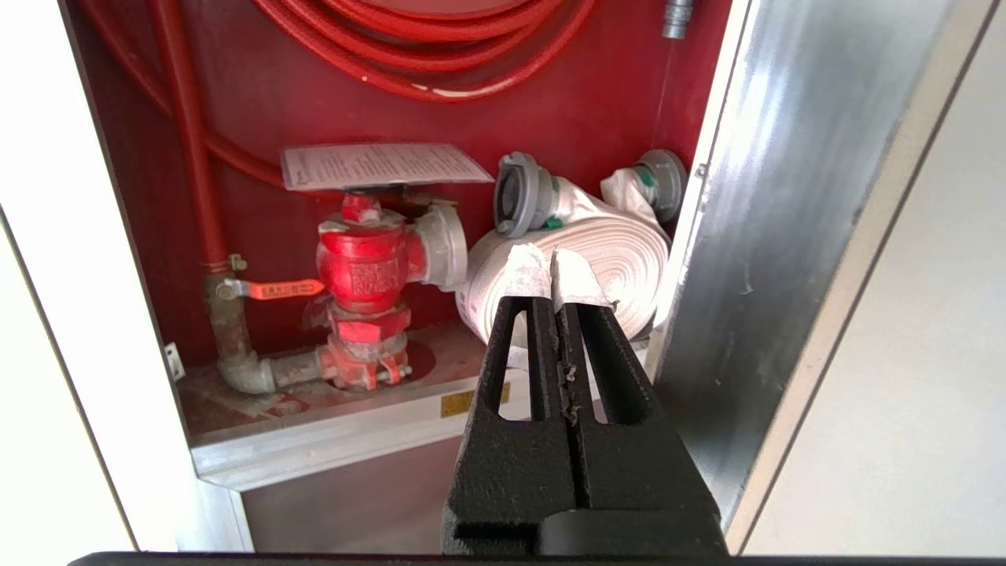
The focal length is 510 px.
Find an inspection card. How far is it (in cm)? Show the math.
Pixel: (385, 164)
Edges: (282, 169), (476, 162)
Apparent span = √((476 - 282)² + (169 - 162)²) = 194 px
Physical span ≈ 20.1 cm
Distance = focal length · physical span / apparent span = 510 · 20.1 / 194 = 52.8 cm
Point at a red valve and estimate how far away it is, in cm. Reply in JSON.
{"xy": [366, 262], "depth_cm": 55.5}
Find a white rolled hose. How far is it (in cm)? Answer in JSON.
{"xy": [620, 262], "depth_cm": 70.7}
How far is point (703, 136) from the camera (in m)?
0.613
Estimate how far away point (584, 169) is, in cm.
76.9
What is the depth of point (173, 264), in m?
0.587
